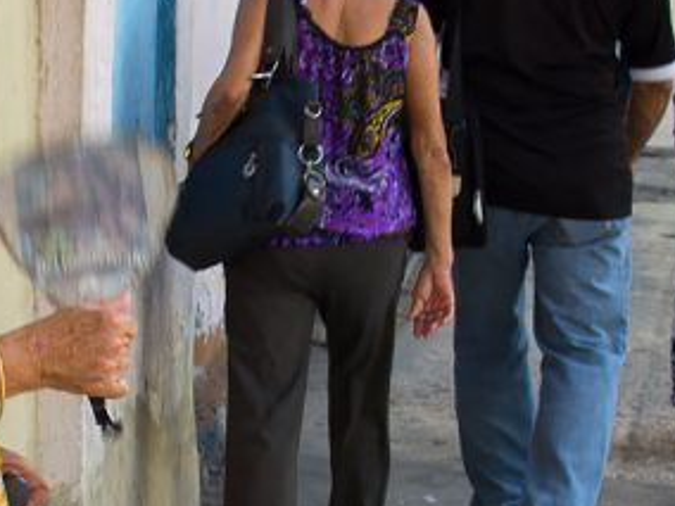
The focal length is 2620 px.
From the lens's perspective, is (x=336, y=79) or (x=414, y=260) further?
(x=414, y=260)

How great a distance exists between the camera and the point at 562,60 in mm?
5672

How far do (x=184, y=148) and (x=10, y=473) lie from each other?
9.87 feet

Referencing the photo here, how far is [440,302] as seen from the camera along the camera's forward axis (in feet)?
18.1

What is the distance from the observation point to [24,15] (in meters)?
4.78

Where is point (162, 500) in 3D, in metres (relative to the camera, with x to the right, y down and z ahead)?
(-0.38, 0.54, 5.71)

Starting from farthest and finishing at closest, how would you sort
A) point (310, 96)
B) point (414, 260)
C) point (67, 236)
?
point (414, 260) → point (310, 96) → point (67, 236)

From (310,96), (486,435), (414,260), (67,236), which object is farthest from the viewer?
(414,260)

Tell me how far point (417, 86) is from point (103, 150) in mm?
2359

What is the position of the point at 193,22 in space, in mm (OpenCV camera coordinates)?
(-345, -553, 6283)

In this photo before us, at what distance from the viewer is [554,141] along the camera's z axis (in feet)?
18.6

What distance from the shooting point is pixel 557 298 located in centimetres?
575

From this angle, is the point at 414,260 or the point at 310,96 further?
the point at 414,260

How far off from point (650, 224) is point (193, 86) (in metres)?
4.75

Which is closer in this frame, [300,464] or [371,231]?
[371,231]

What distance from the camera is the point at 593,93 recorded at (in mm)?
5711

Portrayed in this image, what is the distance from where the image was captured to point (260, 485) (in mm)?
5304

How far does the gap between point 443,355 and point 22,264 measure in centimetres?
541

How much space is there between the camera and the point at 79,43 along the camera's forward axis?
485 centimetres

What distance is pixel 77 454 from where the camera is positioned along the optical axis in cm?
494

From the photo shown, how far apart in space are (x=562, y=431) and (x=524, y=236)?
436 mm

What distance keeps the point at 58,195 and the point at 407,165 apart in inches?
99.4

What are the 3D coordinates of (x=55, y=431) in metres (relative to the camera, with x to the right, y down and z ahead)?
(-0.53, 0.34, 4.93)
